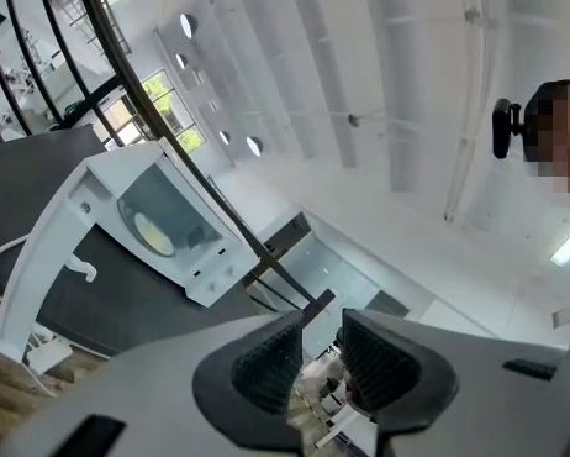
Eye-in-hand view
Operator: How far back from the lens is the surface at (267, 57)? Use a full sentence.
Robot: The surface at (267, 57) appears at a camera distance of 3275 millimeters.
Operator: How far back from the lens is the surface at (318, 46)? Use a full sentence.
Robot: The surface at (318, 46) appears at a camera distance of 2365 millimeters.
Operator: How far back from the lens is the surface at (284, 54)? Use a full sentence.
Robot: The surface at (284, 54) appears at a camera distance of 2977 millimeters.
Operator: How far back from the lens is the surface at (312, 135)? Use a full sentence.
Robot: The surface at (312, 135) appears at a camera distance of 4242 millimeters.
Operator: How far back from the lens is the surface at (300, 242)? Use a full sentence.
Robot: The surface at (300, 242) appears at a camera distance of 5415 millimeters.
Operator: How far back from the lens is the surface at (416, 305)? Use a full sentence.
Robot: The surface at (416, 305) appears at a camera distance of 3229 millimeters.
